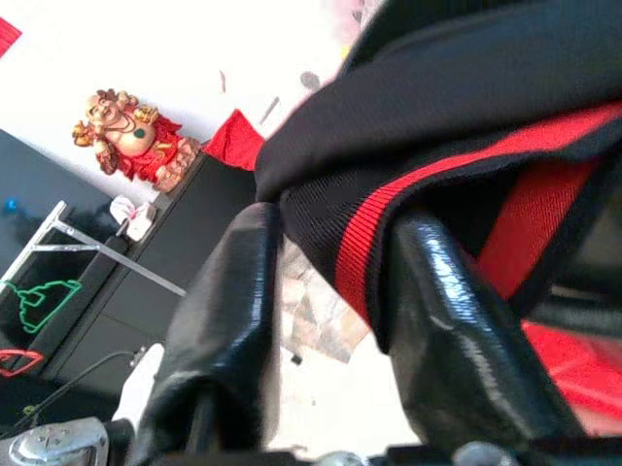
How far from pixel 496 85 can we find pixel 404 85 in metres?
0.021

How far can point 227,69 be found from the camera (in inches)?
31.89

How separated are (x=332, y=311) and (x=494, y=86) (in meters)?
1.169

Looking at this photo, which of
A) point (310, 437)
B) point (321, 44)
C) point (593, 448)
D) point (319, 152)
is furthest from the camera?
point (310, 437)

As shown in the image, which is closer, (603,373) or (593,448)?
(593,448)

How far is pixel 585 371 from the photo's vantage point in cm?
31.5

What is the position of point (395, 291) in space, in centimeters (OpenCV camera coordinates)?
(1.5, 1.1, 7.1)

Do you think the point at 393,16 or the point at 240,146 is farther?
the point at 240,146

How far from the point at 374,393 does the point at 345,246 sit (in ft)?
3.128

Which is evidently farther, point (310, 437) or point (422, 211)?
point (310, 437)

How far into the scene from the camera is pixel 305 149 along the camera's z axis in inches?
4.18

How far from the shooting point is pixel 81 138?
4.762 feet

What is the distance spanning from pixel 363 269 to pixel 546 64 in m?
0.062

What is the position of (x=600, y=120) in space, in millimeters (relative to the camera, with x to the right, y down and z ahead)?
(58, -22, 79)

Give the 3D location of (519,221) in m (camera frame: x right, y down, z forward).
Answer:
(0.047, -0.002, 0.088)

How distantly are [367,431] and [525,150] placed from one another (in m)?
0.954

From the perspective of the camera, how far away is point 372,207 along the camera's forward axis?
77 mm

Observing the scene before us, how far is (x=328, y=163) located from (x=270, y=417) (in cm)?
6.0

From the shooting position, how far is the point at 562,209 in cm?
8.3

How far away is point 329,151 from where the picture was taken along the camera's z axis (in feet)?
0.328

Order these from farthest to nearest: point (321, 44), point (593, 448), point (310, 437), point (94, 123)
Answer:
point (94, 123) → point (310, 437) → point (321, 44) → point (593, 448)

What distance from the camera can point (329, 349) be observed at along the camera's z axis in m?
1.133

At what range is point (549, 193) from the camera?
84 millimetres
